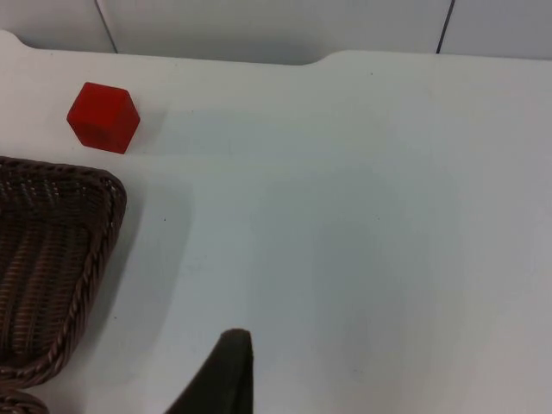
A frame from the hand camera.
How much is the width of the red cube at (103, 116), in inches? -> Around 2.8in, I'd say.
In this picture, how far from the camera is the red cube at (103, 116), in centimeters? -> It's 53.0cm away.
